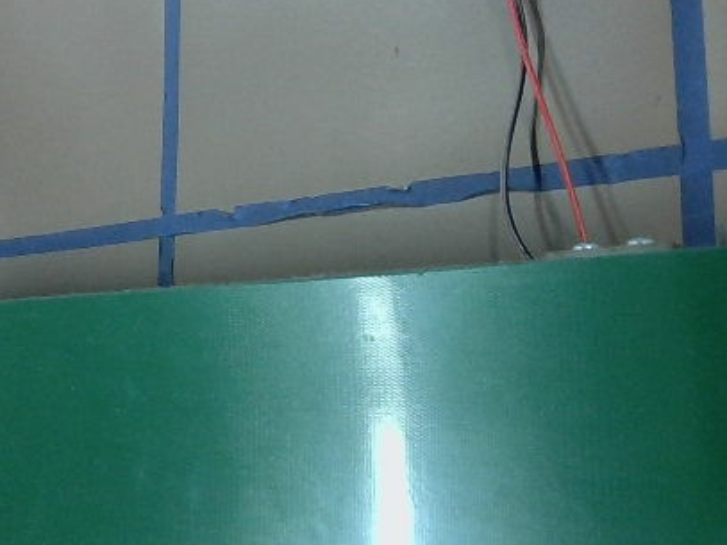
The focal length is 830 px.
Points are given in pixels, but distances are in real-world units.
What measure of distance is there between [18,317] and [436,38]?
199mm

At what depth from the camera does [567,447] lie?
8.30 inches

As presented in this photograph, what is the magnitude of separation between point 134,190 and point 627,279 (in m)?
0.27

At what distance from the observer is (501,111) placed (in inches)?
12.04

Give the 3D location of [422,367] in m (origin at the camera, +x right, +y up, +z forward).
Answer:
(0.017, -0.027, 0.235)

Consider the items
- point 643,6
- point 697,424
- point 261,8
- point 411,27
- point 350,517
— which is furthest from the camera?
point 261,8

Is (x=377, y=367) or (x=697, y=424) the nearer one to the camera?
(x=697, y=424)

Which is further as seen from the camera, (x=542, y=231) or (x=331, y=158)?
(x=331, y=158)

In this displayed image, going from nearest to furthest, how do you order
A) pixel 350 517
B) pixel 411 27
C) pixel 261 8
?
pixel 350 517, pixel 411 27, pixel 261 8

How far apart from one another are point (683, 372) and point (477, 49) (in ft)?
0.54

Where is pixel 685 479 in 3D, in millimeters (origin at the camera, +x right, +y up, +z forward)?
(77, -50, 194)

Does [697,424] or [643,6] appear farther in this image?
[643,6]

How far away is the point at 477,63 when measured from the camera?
1.027ft

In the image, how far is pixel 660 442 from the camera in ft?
0.65

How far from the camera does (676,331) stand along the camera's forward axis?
19.9cm

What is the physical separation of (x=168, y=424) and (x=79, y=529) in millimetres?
58

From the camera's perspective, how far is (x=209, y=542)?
26.9 cm

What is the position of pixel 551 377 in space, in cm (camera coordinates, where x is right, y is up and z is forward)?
(4.9, -2.8, 21.5)

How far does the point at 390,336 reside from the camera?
242 millimetres

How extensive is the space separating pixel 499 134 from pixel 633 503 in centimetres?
15.1

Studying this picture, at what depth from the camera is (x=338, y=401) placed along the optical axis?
0.818 ft

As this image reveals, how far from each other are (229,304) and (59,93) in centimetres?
23.6

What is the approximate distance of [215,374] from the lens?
27.6 cm
